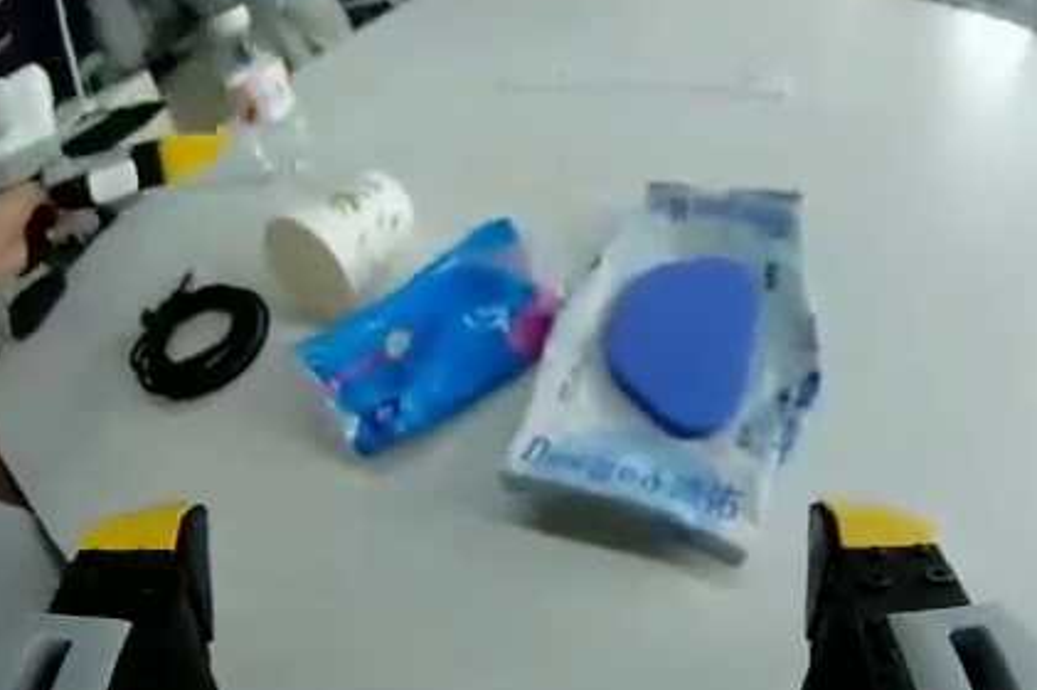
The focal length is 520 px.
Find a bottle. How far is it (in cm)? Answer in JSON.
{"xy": [259, 97], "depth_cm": 42.3}
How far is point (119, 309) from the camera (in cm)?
38.4
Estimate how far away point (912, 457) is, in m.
0.171
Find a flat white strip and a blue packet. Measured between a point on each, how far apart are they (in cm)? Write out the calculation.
Flat white strip: pixel (641, 85), depth: about 47.6 cm
Blue packet: pixel (432, 336), depth: about 25.4 cm
Offset in the image plane: about 27.9 cm
Depth offset = 47.6 - 25.4 = 22.2 cm
Distance = sqrt(offset in the image plane^2 + depth offset^2) = sqrt(27.9^2 + 22.2^2) = 35.7 cm
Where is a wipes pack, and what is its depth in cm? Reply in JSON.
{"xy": [621, 437], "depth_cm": 20.6}
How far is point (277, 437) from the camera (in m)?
0.255
